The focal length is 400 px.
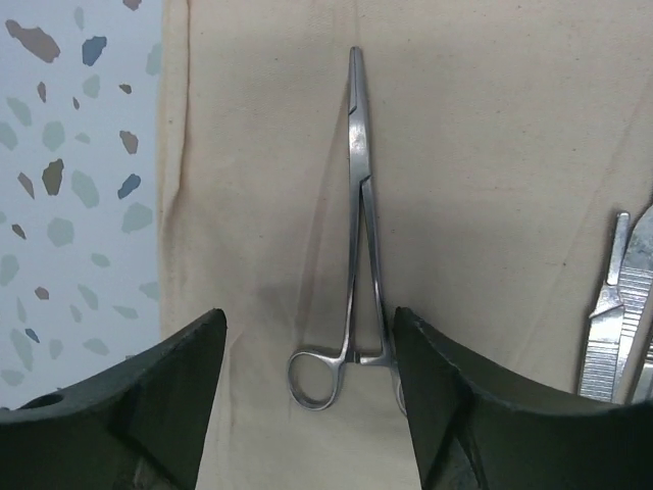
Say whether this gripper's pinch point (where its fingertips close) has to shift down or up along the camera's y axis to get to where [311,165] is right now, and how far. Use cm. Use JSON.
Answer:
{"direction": "up", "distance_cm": 5.5}

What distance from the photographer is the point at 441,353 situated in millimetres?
98

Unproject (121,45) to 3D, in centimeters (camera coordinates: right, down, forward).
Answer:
(-8.6, -8.3, 16.1)

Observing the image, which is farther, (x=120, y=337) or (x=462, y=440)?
(x=120, y=337)

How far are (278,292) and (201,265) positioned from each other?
0.038m

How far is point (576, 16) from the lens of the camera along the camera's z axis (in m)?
0.110

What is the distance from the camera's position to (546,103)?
117 millimetres

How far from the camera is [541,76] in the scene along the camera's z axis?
116 mm

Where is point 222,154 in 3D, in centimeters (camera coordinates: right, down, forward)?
(-4.3, -3.7, 15.6)

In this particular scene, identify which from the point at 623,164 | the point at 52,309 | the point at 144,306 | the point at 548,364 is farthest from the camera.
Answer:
the point at 52,309

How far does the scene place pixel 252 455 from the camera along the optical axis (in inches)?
7.61

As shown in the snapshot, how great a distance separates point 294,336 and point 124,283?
9.2cm

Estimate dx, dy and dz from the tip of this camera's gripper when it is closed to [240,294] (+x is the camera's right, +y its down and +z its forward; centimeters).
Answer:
(-3.2, -0.5, 2.3)

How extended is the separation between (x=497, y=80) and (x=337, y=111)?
0.052 m

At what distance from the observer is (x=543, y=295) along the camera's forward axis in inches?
5.16

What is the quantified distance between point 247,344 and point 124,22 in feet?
0.465

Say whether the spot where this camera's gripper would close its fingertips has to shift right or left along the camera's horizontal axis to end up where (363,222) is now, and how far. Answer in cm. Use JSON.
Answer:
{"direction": "right", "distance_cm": 1.9}

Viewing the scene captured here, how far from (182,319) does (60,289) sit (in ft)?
0.264

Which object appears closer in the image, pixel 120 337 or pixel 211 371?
pixel 211 371

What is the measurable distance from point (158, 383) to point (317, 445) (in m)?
0.113

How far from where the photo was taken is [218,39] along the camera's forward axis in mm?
145

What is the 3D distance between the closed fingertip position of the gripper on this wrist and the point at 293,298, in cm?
1.7

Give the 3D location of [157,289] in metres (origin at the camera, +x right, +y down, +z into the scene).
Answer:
(-0.084, 0.020, 0.189)

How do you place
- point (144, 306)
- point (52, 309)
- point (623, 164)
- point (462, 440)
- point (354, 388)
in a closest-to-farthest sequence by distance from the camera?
point (462, 440)
point (623, 164)
point (354, 388)
point (144, 306)
point (52, 309)

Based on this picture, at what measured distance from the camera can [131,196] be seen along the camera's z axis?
17.9 centimetres

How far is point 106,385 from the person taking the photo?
8.0 centimetres

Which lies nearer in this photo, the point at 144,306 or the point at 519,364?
the point at 519,364
